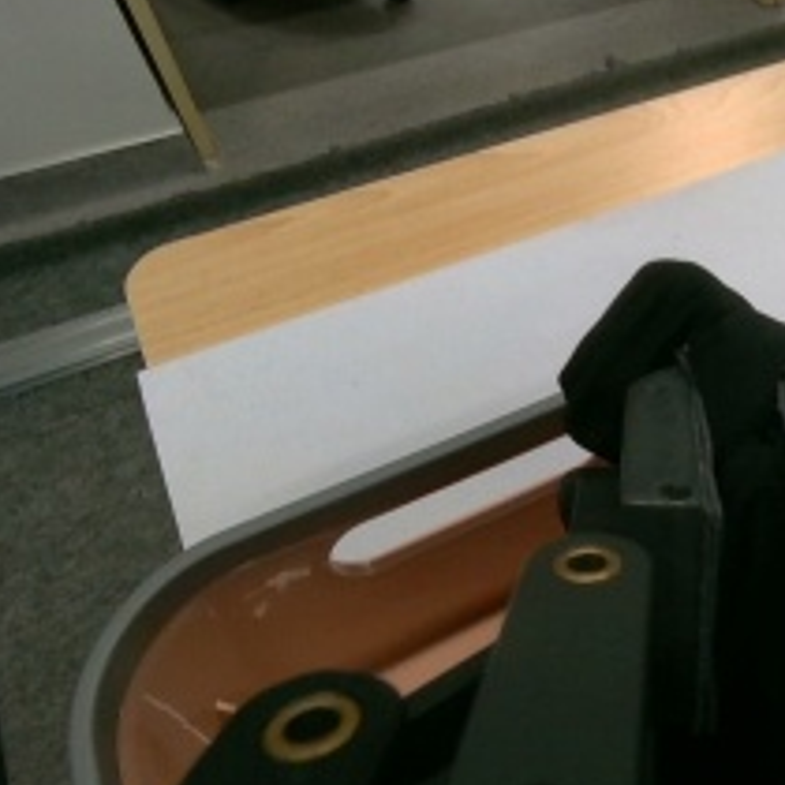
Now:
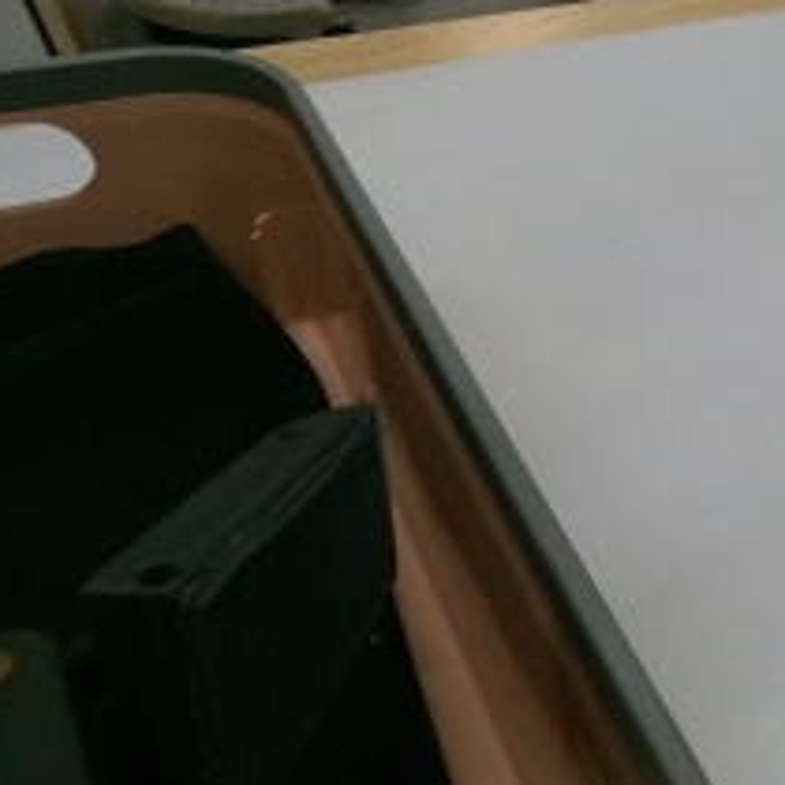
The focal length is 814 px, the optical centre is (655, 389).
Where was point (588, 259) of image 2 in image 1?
out of view
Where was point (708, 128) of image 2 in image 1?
out of view
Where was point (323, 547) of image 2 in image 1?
on the gripper
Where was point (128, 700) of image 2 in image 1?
on the gripper
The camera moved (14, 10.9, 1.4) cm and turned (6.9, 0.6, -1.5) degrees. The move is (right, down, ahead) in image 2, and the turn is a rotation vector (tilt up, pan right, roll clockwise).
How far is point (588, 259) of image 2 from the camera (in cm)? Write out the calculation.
In image 1: out of view, so can't triangulate
Depth ≈ 31.6 cm
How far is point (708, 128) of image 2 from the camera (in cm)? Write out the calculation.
In image 1: out of view, so can't triangulate
Depth ≈ 39.5 cm
